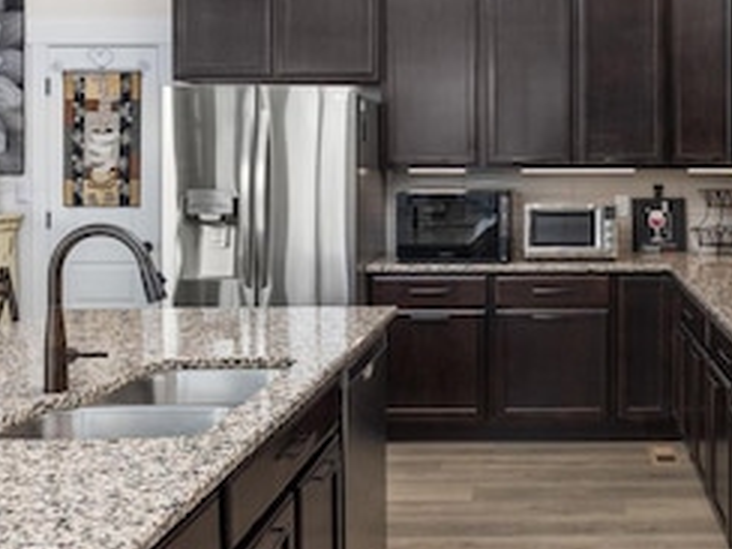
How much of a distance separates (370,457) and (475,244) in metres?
2.11

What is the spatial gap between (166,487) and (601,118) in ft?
12.0

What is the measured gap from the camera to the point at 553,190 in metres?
5.08

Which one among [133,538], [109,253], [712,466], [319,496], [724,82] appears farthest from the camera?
[109,253]

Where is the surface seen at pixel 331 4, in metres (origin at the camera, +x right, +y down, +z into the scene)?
(-0.16, -1.35, 4.83)

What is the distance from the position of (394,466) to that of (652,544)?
1.41 m

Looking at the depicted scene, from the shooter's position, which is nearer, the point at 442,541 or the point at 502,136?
the point at 442,541

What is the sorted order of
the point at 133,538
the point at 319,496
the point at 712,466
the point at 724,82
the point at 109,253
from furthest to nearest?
the point at 109,253
the point at 724,82
the point at 712,466
the point at 319,496
the point at 133,538

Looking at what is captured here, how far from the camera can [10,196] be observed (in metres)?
5.71

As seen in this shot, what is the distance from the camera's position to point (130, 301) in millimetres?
5504

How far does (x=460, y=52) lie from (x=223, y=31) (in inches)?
46.5

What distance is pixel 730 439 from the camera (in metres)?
2.99

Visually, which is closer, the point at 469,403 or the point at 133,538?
the point at 133,538

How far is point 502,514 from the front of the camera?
12.5 ft

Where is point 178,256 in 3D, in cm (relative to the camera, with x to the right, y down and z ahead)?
(-83, -10, 474)

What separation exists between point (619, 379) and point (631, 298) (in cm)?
40

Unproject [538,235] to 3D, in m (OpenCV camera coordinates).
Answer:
(0.90, -0.20, 4.89)

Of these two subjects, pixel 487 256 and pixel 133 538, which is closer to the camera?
pixel 133 538

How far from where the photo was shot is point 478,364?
4.72 meters

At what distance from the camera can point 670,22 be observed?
456cm

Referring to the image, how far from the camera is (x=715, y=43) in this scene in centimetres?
437

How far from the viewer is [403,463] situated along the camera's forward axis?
14.8 ft

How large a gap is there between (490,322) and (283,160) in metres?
1.25
